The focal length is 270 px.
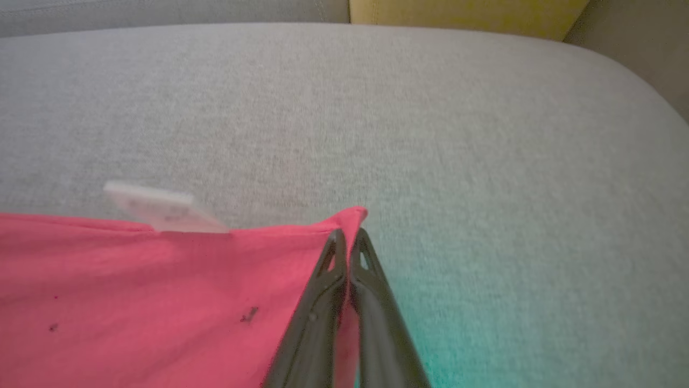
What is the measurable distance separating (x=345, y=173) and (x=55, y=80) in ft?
0.73

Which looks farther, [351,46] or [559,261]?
[351,46]

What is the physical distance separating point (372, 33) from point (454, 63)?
79 mm

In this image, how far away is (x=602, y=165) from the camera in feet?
0.52

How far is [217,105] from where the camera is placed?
0.536 ft

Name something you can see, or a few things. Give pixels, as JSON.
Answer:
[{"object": "white tag", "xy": [156, 207]}]

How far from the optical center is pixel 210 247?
116 millimetres

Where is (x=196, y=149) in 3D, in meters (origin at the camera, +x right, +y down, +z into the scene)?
(-0.082, -0.037, 0.145)

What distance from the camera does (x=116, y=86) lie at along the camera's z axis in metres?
0.17

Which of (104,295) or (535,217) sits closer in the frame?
(104,295)

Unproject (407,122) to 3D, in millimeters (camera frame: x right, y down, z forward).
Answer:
(39, -58, 165)

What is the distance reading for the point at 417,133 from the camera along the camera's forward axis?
16.0 centimetres

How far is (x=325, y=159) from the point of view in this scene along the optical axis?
0.15m

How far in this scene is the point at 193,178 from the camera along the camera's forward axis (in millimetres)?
136

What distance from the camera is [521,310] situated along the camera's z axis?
11.5cm

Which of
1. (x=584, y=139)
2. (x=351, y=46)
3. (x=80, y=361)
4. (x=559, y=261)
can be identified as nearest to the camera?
(x=80, y=361)

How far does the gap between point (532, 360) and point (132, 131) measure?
0.760 ft

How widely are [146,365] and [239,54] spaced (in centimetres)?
20.5
